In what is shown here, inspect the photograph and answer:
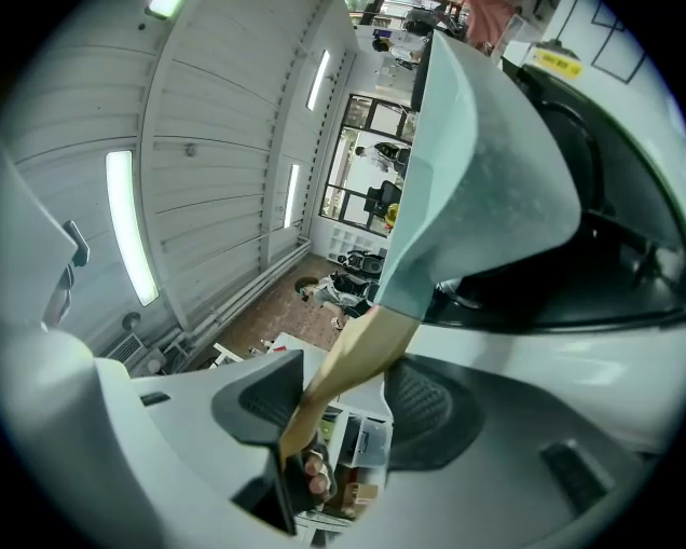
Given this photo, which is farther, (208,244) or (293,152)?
(293,152)

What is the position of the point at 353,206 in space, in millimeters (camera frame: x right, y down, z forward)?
(251, -1663, 3796)

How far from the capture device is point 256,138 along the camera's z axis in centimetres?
172.2

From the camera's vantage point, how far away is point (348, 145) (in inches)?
124.76

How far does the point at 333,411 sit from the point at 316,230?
3806 mm

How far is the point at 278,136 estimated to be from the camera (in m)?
1.945

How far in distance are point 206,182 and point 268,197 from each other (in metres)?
1.146

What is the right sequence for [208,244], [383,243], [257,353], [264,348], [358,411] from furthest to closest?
[383,243] → [264,348] → [208,244] → [257,353] → [358,411]

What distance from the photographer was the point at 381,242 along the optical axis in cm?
389.3

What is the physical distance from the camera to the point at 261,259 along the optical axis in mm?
3102

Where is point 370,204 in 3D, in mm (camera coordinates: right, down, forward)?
(305, -777, 1705)

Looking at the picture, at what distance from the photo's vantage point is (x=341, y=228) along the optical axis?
395.2cm

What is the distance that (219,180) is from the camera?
1.550 metres

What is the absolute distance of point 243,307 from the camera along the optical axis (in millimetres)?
2355

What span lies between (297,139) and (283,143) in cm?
75.5

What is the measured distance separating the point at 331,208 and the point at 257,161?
7.220 ft

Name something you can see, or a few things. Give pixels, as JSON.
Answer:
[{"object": "pan", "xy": [483, 180]}]

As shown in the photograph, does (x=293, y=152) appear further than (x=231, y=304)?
Yes
